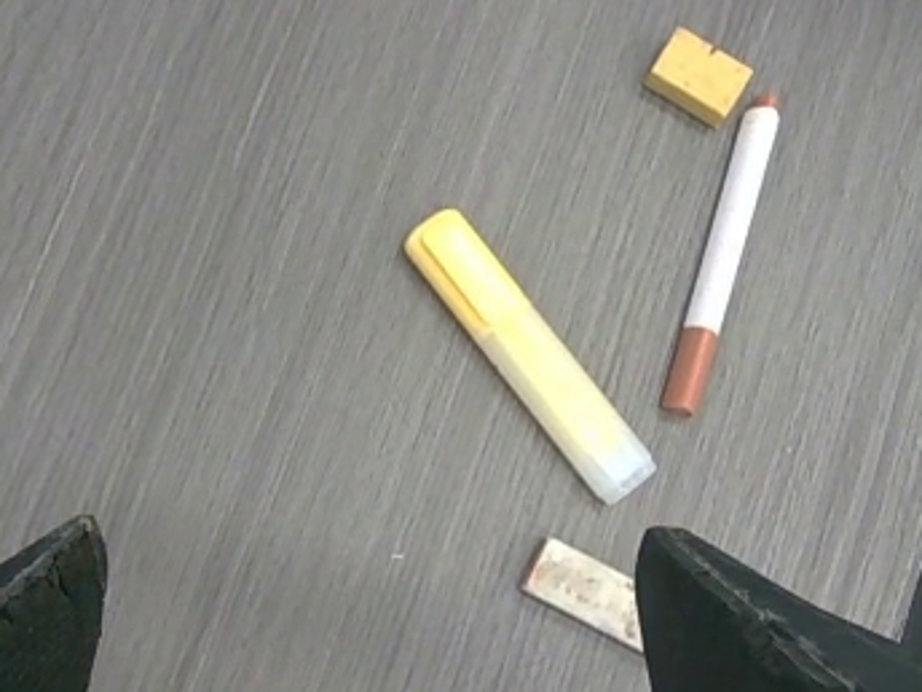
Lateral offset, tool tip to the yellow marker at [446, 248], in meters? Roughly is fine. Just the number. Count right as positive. 0.02
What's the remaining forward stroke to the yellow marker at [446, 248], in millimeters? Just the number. 197
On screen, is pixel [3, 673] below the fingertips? yes
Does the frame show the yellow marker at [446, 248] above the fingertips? yes
